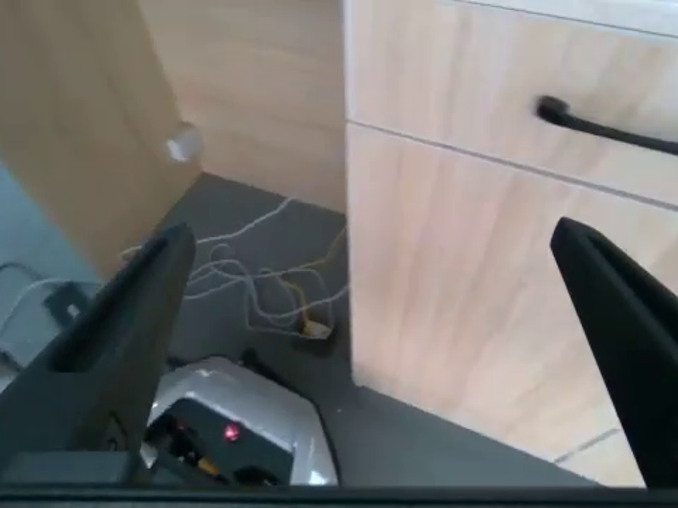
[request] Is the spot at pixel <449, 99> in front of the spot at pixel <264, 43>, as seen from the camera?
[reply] Yes.
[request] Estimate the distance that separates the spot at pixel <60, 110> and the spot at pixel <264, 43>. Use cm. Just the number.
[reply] 47.7
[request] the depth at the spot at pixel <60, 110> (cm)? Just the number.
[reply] 102.3
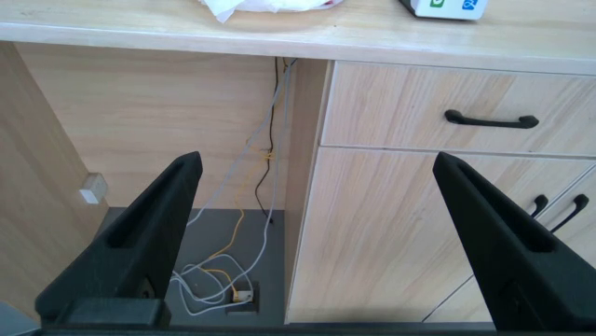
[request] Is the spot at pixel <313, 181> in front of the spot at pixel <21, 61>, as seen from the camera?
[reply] Yes.
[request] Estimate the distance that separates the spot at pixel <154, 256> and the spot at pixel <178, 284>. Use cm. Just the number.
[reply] 116.3
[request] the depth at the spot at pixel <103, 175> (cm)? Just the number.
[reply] 118.0
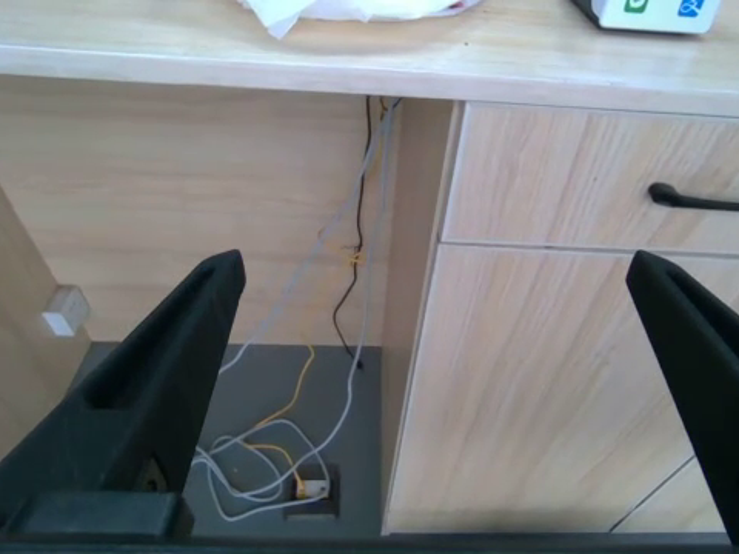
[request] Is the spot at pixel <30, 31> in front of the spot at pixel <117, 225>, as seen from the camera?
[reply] Yes.
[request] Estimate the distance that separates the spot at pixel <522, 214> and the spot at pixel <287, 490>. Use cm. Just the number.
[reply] 90.1
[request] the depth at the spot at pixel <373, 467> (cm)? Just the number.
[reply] 113.8
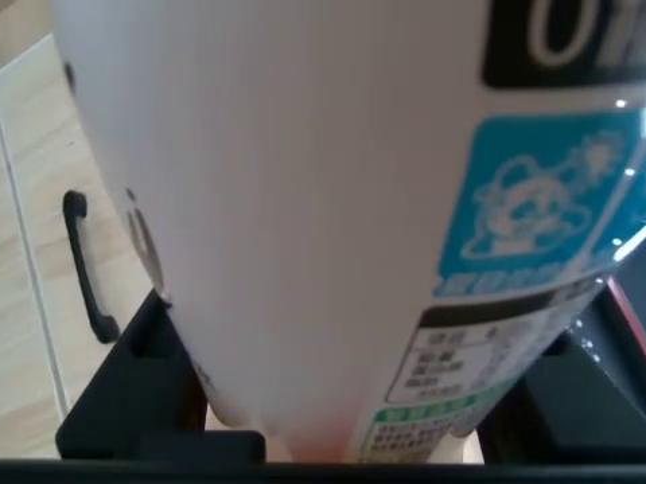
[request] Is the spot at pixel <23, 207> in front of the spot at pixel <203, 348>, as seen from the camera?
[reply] No.
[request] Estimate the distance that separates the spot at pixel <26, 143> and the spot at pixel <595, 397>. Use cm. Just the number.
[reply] 46.2
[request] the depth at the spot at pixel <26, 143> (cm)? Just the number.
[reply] 38.9
